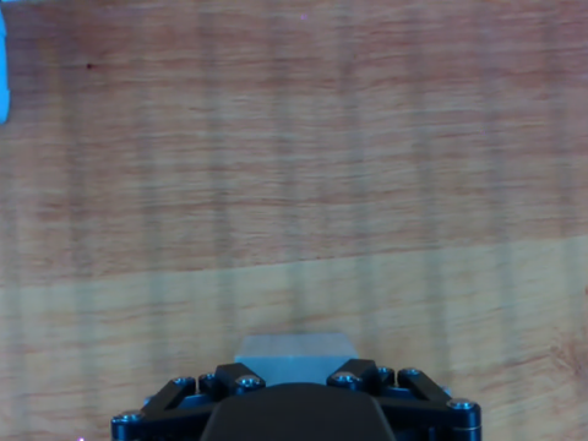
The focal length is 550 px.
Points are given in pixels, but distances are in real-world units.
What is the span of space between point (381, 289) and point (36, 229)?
7.95 inches

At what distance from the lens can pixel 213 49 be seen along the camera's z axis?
1.069 feet

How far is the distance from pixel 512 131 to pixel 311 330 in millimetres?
166

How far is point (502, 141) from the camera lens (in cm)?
32.5

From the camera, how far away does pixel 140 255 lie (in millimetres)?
320

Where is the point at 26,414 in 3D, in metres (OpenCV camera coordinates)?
(-0.152, 0.110, 0.315)

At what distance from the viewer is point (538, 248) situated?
32.3cm

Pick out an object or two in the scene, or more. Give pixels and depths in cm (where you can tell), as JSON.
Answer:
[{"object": "table", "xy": [295, 183], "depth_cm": 32.3}, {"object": "block", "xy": [293, 346]}]

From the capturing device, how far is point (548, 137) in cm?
32.5

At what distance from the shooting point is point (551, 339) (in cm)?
32.1

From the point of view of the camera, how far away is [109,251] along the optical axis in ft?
1.050

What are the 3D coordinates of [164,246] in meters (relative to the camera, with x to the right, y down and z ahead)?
(-0.075, 0.015, 0.320)

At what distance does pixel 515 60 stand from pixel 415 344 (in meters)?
0.177

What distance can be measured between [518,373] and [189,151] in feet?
0.757

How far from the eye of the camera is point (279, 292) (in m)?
0.320
